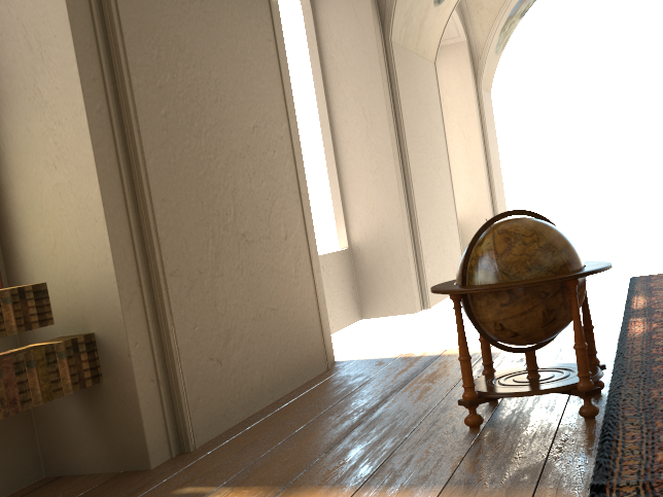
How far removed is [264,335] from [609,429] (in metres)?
3.75

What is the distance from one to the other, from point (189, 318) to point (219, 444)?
1004 millimetres

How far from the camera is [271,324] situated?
8.59m

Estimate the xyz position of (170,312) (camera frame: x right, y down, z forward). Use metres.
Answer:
(-1.21, 0.48, 6.92)

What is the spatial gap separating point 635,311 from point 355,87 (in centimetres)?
574

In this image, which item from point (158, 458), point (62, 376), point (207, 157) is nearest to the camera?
point (62, 376)

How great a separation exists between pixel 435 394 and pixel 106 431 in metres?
2.66

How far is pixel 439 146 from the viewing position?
1652cm

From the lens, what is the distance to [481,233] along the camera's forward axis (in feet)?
20.6

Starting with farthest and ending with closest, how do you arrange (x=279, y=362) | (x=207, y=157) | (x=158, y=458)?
(x=279, y=362) → (x=207, y=157) → (x=158, y=458)

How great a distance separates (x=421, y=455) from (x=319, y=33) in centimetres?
957

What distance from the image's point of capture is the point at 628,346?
821 cm

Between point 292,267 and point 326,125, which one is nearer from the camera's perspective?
point 292,267

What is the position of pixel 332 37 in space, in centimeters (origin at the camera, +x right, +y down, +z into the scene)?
(2, -317, 1405)

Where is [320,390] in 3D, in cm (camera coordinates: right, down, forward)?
(-10, 135, 860)

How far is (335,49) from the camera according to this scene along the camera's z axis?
1404 centimetres

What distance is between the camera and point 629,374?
700 centimetres

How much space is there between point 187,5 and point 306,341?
135 inches

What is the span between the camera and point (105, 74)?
6.72 m

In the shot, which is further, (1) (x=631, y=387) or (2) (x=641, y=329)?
(2) (x=641, y=329)

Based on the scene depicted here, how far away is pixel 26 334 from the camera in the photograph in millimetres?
6772

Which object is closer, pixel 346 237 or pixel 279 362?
pixel 279 362

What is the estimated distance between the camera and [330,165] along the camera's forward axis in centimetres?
1412
